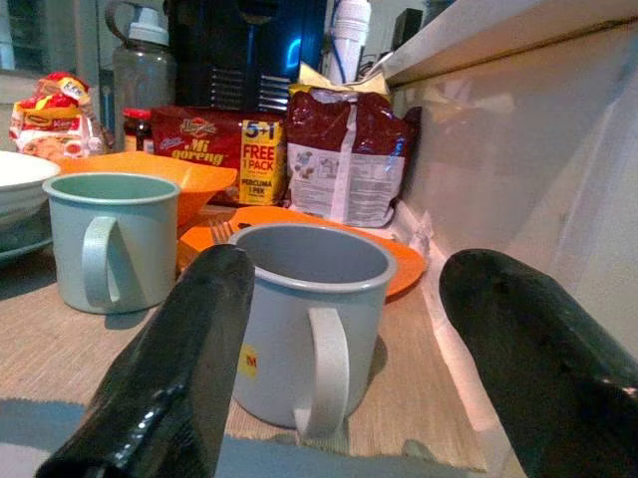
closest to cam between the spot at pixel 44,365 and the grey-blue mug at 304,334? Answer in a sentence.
Looking at the spot at pixel 44,365 and the grey-blue mug at 304,334, what sits nearer the lens is the grey-blue mug at 304,334.
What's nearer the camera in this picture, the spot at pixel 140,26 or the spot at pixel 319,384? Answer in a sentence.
Of the spot at pixel 140,26 and the spot at pixel 319,384, the shallower in depth is the spot at pixel 319,384.
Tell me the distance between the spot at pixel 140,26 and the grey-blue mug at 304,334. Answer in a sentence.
The real-world distance between the spot at pixel 140,26 and the grey-blue mug at 304,334 is approximately 23.0 in.
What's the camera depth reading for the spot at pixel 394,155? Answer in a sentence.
The estimated depth of the spot at pixel 394,155 from the camera is 19.0 in.
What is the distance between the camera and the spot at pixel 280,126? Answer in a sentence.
From the look of it, the spot at pixel 280,126 is 19.9 in from the camera.
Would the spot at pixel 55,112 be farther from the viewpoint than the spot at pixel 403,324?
yes
